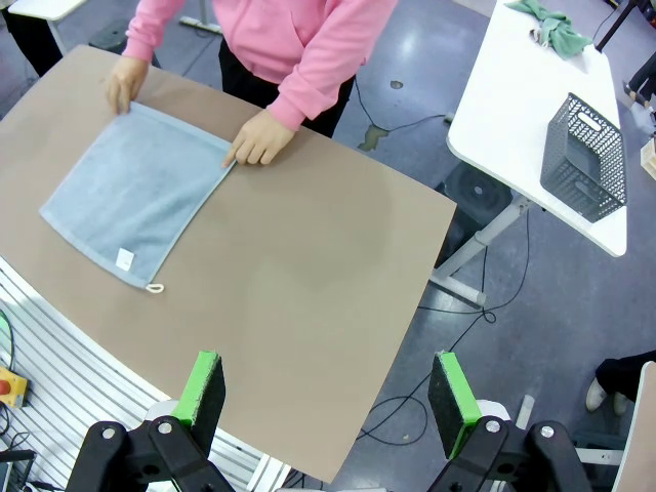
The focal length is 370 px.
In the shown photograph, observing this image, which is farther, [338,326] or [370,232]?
[370,232]

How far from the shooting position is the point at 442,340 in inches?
61.36

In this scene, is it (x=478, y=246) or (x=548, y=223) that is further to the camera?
(x=548, y=223)

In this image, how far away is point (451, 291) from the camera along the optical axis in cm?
165.1

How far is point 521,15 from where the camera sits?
1.18m

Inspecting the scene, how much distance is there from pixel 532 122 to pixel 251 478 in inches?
44.72

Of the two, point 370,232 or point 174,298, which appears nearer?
point 174,298

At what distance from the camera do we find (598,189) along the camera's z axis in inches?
27.68

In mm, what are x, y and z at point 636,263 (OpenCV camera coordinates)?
(2044, 59, 1875)

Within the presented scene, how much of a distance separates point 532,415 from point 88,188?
6.242ft

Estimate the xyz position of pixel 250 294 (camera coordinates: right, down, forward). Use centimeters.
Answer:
(-13.7, 6.8, 63.3)

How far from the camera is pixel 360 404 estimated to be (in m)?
0.59

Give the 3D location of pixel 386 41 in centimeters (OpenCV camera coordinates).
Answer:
(39.7, -148.6, 227.5)

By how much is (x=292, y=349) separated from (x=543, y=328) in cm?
154.3

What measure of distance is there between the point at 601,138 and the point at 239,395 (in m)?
1.16

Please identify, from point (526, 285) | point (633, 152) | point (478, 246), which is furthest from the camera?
point (633, 152)

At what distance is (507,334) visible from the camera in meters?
1.60

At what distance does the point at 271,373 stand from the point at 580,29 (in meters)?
3.63

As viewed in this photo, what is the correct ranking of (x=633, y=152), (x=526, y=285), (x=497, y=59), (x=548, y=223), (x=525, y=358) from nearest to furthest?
1. (x=497, y=59)
2. (x=525, y=358)
3. (x=526, y=285)
4. (x=548, y=223)
5. (x=633, y=152)

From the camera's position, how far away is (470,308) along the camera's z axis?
5.343 feet

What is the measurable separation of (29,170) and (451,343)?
165.4 centimetres

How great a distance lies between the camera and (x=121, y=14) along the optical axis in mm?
2185

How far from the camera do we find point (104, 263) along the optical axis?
61.4 cm
